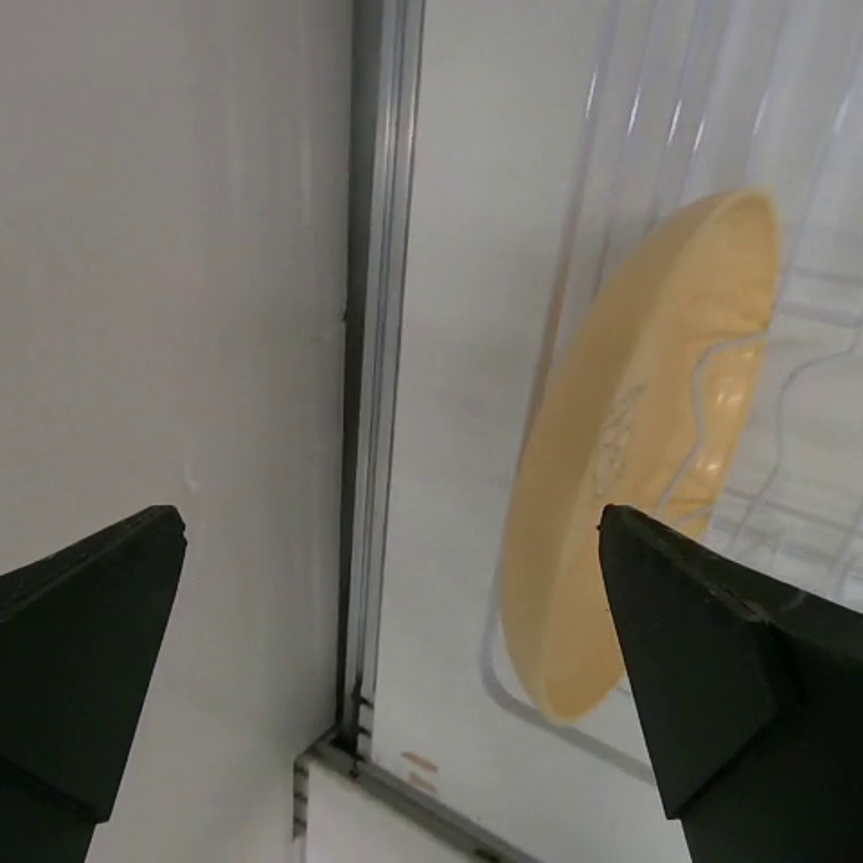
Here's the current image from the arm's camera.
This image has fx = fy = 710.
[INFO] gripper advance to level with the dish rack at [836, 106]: 0.209 meters
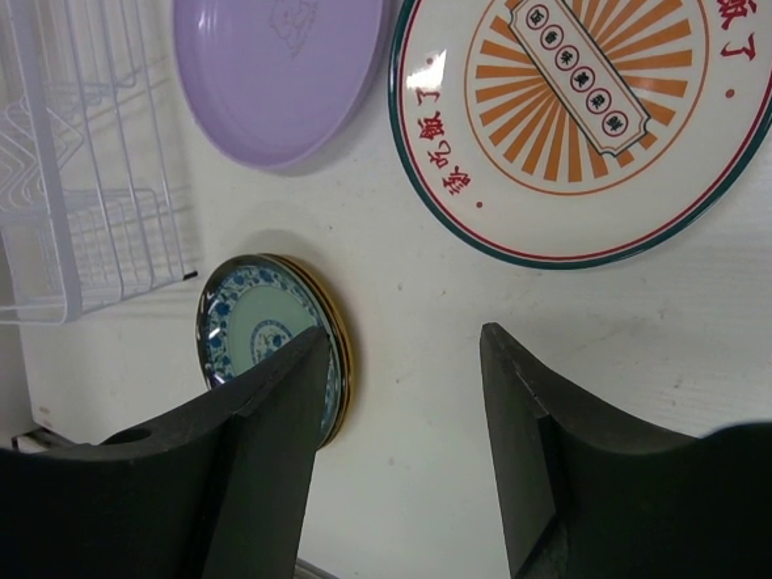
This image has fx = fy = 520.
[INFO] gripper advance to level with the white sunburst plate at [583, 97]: 0.128 meters
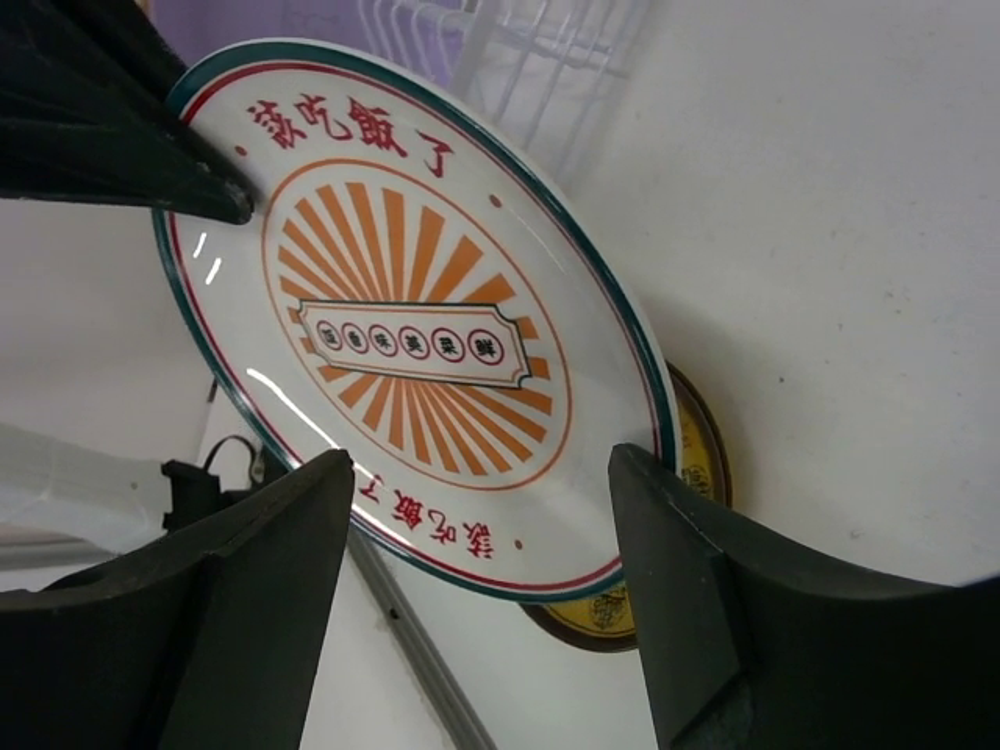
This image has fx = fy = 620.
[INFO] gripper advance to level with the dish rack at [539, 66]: 0.329 meters
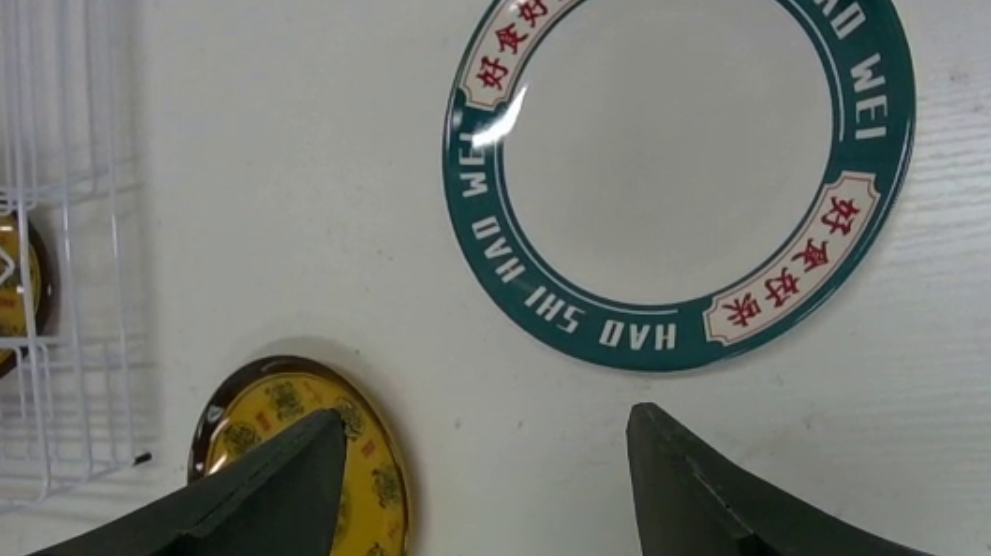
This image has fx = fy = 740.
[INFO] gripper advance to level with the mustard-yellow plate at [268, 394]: 0.143 meters
